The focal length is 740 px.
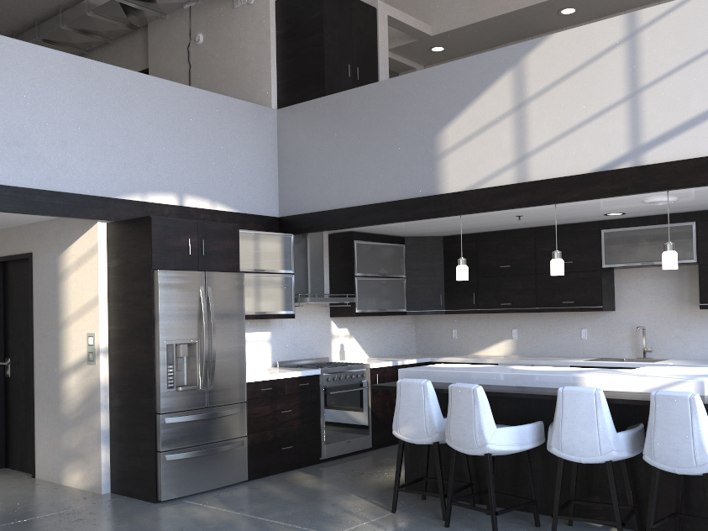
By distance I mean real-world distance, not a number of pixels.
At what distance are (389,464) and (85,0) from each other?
6.31 m

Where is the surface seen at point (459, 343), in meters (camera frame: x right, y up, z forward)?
(1.27, -0.93, 8.86)

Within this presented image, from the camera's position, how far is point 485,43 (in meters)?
9.03

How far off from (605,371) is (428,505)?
1.58 metres

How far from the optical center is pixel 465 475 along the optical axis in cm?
528

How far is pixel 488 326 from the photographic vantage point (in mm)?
8619

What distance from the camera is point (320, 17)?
7381 mm

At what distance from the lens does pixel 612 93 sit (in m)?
5.39

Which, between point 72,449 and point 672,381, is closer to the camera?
point 672,381

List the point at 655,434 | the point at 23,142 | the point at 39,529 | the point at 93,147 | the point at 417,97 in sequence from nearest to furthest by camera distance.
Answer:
the point at 655,434 → the point at 39,529 → the point at 23,142 → the point at 93,147 → the point at 417,97

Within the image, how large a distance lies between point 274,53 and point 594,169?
375 centimetres

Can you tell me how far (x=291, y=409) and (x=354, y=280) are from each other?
179 centimetres

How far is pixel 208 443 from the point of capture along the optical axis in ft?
19.4

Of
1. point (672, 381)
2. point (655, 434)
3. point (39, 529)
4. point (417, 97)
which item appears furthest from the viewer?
point (417, 97)

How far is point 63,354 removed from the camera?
6.38 meters

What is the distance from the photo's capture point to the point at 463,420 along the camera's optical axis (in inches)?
182

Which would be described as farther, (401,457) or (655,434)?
(401,457)

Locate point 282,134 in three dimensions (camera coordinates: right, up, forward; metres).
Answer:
(-0.72, 1.32, 7.61)

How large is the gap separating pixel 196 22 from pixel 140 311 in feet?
13.5

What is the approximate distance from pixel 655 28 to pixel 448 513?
11.8 ft

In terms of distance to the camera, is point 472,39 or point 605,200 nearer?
point 605,200

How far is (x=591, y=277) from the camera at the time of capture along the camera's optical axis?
7.49 meters

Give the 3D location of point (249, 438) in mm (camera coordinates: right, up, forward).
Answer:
(-882, -1463, 6276)
